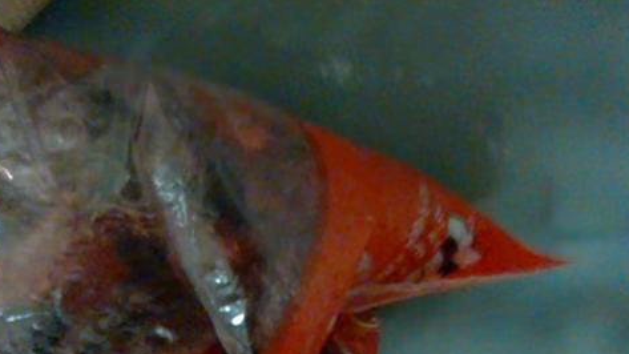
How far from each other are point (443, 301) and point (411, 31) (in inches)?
2.76

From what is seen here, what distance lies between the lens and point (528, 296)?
4.39 inches

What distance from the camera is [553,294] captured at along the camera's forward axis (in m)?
0.11

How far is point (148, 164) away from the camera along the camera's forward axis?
102 mm

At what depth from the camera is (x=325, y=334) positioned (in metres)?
0.09

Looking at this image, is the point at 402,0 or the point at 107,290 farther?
the point at 402,0

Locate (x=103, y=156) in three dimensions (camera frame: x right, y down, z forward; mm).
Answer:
(-52, -5, 102)

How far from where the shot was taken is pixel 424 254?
107mm

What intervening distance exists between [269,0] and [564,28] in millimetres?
74

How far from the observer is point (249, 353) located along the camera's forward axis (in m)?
0.08

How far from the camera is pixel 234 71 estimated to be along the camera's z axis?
0.12 m

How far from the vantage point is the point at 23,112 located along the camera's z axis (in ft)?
0.33

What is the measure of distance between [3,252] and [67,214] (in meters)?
0.02

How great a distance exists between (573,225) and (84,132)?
122 millimetres

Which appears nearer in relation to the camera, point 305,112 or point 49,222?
point 49,222

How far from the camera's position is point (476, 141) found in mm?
112

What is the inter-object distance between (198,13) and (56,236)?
0.07 metres

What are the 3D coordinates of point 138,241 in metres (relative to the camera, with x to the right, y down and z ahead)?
(-0.041, 0.015, 0.096)

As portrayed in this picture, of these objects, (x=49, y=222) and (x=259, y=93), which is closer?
(x=49, y=222)

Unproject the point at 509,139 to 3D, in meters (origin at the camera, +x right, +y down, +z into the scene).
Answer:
(0.048, -0.009, 0.112)

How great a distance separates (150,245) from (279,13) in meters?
0.07
